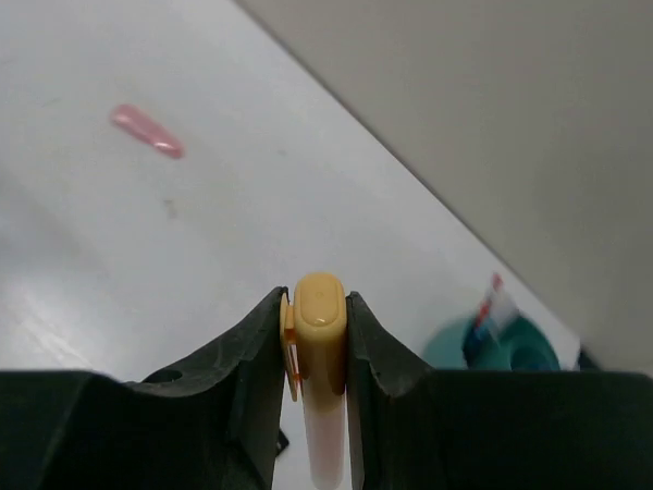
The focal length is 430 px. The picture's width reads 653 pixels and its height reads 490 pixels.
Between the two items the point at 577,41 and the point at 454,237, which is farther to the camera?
the point at 454,237

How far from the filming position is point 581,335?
2.162 feet

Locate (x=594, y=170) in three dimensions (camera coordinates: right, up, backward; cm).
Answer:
(31.1, 8.6, -48.5)

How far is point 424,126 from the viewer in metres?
0.582

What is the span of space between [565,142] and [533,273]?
0.226 metres

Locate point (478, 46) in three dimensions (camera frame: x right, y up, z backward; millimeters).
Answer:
(170, 222, -472)

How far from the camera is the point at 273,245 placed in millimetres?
517

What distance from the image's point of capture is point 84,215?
44.7 cm

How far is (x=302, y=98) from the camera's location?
0.635 m

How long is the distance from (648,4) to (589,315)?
421 mm

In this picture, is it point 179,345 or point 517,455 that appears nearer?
point 517,455

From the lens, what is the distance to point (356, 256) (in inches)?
21.96

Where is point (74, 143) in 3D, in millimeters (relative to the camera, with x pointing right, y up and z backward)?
(-280, 113, -474)

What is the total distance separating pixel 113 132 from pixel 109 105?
0.039 meters

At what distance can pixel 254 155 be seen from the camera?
1.839ft

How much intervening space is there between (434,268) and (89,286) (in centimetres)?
42.5

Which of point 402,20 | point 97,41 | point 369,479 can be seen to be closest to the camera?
point 369,479

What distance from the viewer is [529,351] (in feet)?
1.511

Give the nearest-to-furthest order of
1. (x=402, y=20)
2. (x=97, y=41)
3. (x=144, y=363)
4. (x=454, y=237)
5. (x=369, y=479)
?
(x=369, y=479)
(x=144, y=363)
(x=402, y=20)
(x=97, y=41)
(x=454, y=237)

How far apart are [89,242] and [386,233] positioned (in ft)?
1.184

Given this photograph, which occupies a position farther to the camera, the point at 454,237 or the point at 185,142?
the point at 454,237

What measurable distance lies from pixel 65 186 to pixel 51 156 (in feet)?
0.131

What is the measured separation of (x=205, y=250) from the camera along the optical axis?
48.2cm
